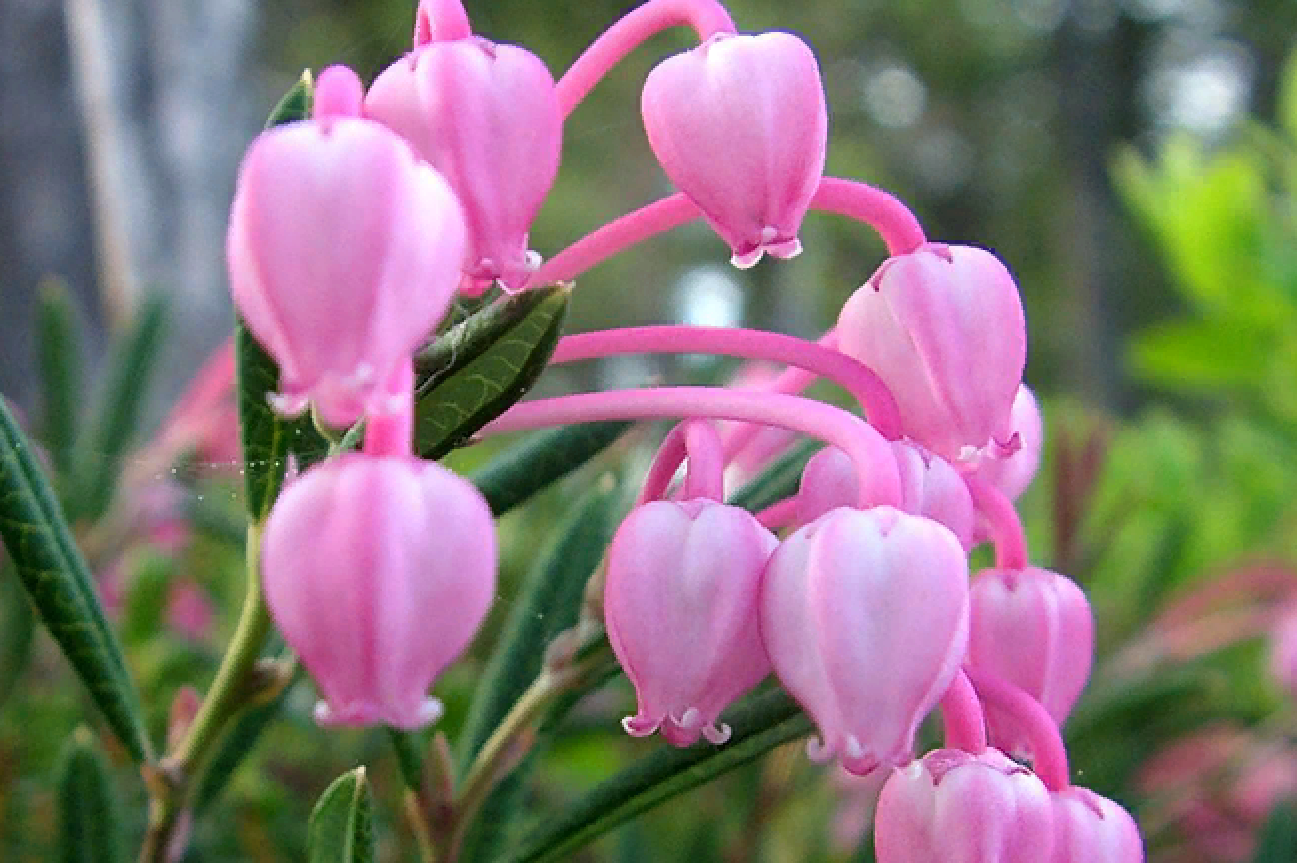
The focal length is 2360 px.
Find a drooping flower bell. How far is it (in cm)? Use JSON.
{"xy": [342, 256], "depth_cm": 6.7}
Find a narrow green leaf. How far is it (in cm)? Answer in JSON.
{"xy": [262, 376], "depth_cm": 7.9}
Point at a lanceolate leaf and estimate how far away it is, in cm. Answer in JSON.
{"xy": [44, 550], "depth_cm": 8.2}
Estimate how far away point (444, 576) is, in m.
0.07
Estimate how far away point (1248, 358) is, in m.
0.22
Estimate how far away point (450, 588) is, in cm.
6.9
